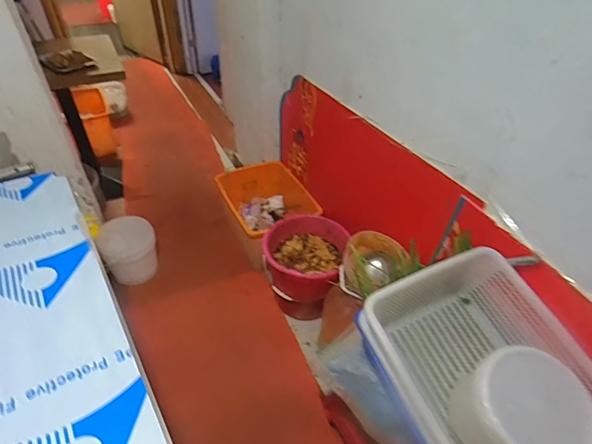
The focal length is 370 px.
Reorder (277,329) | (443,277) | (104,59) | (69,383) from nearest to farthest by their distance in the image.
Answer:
1. (69,383)
2. (443,277)
3. (277,329)
4. (104,59)

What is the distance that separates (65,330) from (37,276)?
16.8 centimetres

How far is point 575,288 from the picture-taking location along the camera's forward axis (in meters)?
0.755

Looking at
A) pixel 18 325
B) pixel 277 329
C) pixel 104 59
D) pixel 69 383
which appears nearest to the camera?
pixel 69 383

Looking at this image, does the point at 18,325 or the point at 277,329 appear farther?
the point at 277,329

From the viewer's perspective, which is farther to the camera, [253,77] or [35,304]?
[253,77]

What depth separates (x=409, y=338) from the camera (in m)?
0.897

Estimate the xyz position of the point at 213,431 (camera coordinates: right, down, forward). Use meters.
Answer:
(-0.294, 0.742, 1.317)

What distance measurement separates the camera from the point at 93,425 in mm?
572

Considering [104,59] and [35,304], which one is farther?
[104,59]

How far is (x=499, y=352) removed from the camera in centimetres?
70.5

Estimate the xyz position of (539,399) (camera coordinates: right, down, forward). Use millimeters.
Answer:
(434, 315, 661)

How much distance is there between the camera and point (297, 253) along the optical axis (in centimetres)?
165.3

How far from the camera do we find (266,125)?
7.044 feet

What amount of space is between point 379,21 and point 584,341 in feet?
3.376

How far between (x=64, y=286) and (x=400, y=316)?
76.3 centimetres

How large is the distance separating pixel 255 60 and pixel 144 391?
1.743m

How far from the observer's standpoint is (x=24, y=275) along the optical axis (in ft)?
2.565

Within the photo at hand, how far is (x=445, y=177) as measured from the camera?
40.77 inches

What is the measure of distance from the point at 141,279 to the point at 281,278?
2.368ft

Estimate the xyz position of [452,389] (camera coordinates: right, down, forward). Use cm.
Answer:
(35.4, 37.9, 83.8)

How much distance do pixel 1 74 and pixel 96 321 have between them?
1.206 meters

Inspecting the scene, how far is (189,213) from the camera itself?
2.398 m
